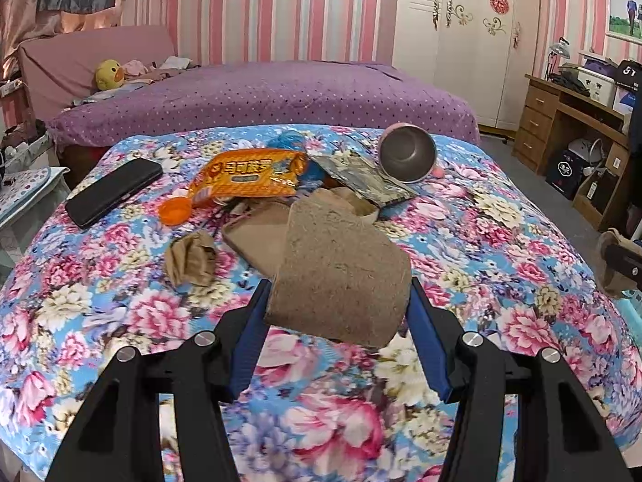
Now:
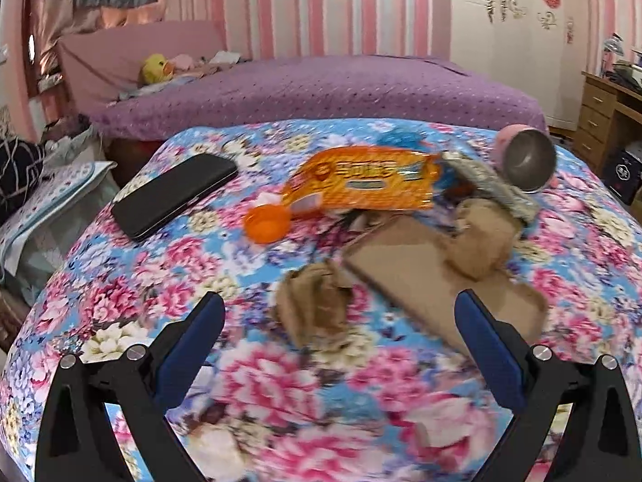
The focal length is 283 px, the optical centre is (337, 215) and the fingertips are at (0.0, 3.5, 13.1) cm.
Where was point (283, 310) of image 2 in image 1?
[167, 262]
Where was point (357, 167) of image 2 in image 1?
[241, 165]
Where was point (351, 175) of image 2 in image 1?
[235, 172]
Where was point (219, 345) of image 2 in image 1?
[132, 293]
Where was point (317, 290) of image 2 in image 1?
[189, 249]
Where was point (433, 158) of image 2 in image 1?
[301, 155]
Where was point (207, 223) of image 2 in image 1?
[134, 212]
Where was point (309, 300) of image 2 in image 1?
[182, 255]
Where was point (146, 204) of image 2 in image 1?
[91, 199]
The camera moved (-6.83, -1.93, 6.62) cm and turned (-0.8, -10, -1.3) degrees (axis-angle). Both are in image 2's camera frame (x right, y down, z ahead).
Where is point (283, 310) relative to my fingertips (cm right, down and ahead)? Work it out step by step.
In image 1: (167, 262)
Lens distortion: large, but it mostly cancels out here
With the camera's turn undone = (167, 262) rotated by (0.8, 10, 1.3) degrees = (228, 251)
Parallax in y = 251 - 310 = -59 px
Pixels from centre = 251 - 215 = 36 px
Depth = (focal length · move down - pixels from centre · move ahead) / parallax = (283 · (-1.93) - 36 · 6.62) / (-59) = (-546.19 - 238.32) / (-59) = -784.51 / (-59) = 13.3 cm
Right of the camera ≈ -2.7 cm
Down from the camera ≈ 4.7 cm
From the fingertips = (right, down, depth) - fingertips = (-2.7, 4.7, 13.3) - (0.0, 3.5, 13.1) = (-2.7, 1.2, 0.2) cm
Would the fingertips close on that exact spot? maybe
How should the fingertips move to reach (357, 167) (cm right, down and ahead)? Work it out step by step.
In image 1: (241, 165)
Lens distortion: too large to triangulate
Depth ≈ 23.8 cm
Right of the camera = (x - centre x) · depth / focal length = (357 - 337) · 23.8 / 283 = 1.7 cm
Down from the camera = (y - centre y) · depth / focal length = (167 - 215) · 23.8 / 283 = -4.0 cm
From the fingertips = (right, down, depth) - fingertips = (1.7, -4.0, 23.8) - (0.0, 3.5, 13.1) = (1.7, -7.5, 10.7) cm
Would the fingertips close on that exact spot? no
